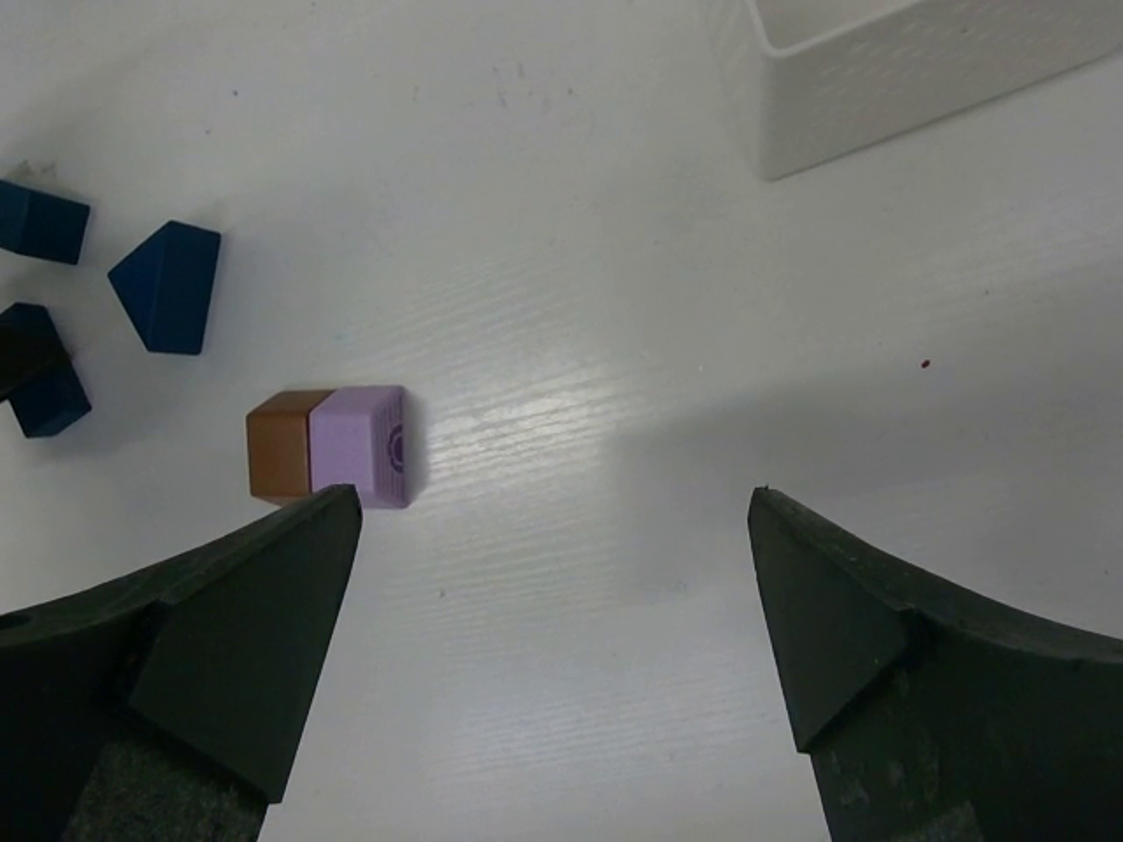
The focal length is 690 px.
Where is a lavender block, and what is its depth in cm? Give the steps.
Pixel: (357, 448)
Edges: (309, 449), (402, 446)
Span in pixels = √((402 − 309)² + (449 − 446)²) = 93 px
Physical span ≈ 3.6 cm
Depth = focal length × physical span ÷ span in pixels = 690 × 3.6 ÷ 93 = 26.7 cm
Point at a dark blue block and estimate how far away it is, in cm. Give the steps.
Pixel: (41, 223)
Edges: (30, 256), (46, 194)
Span in pixels = √((46 − 30)² + (256 − 194)²) = 64 px
Physical span ≈ 2.9 cm
Depth = focal length × physical span ÷ span in pixels = 690 × 2.9 ÷ 64 = 31.3 cm
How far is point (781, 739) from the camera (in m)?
0.261
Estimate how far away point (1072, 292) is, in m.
0.230
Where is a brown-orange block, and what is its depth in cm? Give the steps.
Pixel: (278, 421)
Edges: (268, 500), (291, 392)
Span in pixels = √((291 − 268)² + (500 − 392)²) = 110 px
Physical span ≈ 4.7 cm
Depth = focal length × physical span ÷ span in pixels = 690 × 4.7 ÷ 110 = 29.5 cm
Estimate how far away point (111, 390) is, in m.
0.330
